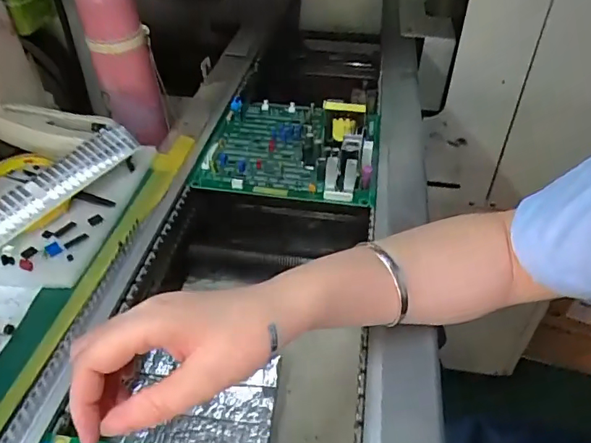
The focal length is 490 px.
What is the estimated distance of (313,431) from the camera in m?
0.414

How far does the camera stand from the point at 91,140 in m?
0.451

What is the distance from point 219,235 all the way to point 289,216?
8.5cm

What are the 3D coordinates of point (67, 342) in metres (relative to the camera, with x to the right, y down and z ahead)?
(-0.152, 0.081, 0.330)

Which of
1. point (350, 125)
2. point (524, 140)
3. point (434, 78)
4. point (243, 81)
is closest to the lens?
point (350, 125)

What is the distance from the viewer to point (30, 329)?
0.358 m

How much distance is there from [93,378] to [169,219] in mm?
235

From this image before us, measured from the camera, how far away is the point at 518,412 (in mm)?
1197

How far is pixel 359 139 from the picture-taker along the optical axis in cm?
49.9

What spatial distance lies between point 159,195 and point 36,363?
0.195 metres

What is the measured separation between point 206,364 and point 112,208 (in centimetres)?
23.3

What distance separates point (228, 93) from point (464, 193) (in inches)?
16.11

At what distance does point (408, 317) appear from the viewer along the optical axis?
1.094ft

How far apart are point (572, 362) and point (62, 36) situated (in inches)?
47.55

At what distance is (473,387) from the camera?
48.42 inches

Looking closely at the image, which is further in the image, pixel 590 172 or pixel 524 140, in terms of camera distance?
pixel 524 140

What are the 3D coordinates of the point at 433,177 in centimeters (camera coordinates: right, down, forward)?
(21.3, -6.8, 76.5)

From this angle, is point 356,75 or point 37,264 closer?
point 37,264

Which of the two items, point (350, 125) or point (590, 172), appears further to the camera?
point (350, 125)

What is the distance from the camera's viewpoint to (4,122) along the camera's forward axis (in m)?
0.471

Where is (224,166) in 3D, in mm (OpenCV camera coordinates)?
(-74, -57, 514)

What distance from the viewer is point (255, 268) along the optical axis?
1.734ft

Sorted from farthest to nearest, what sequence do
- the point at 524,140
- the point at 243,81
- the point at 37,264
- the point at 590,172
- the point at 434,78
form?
the point at 434,78 → the point at 524,140 → the point at 243,81 → the point at 37,264 → the point at 590,172
